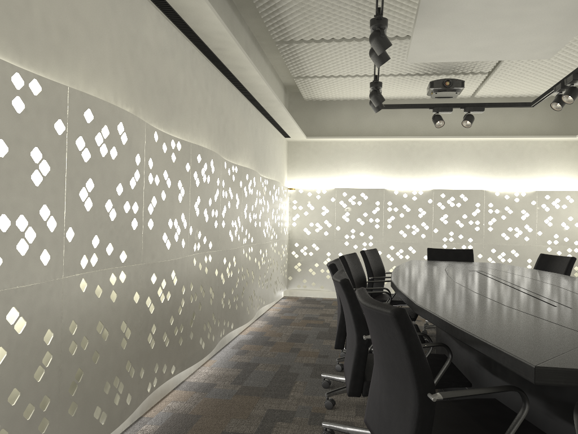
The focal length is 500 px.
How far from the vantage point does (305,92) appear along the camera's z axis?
19.4 feet

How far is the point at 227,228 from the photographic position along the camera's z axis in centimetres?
363

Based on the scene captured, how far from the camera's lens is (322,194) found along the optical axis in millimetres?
6355

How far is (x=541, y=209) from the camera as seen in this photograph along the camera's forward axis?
19.4 feet

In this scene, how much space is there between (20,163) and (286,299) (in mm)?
4953

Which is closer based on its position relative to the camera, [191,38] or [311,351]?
[191,38]

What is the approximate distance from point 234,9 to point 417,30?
1.57 metres

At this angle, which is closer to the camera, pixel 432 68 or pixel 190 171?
pixel 190 171

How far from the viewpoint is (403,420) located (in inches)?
51.5

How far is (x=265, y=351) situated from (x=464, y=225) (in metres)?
3.40

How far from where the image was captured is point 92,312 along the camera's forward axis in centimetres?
190

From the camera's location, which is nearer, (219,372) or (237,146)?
(219,372)

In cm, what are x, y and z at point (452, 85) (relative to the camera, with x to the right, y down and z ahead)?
(157, -127, 481)

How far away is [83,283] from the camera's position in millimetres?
1932

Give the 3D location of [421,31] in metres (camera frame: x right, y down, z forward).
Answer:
(0.82, -1.14, 3.07)

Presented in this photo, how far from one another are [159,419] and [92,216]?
43.9 inches

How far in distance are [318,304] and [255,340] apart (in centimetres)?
199

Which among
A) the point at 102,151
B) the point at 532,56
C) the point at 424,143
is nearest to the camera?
the point at 102,151

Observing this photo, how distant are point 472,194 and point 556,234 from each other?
1.12 meters

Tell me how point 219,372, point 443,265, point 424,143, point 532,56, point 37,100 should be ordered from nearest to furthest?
point 37,100 → point 219,372 → point 532,56 → point 443,265 → point 424,143

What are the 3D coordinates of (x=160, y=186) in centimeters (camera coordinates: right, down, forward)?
(-64, -15, 247)

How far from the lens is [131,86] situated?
2283 mm

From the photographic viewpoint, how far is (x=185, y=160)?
281cm
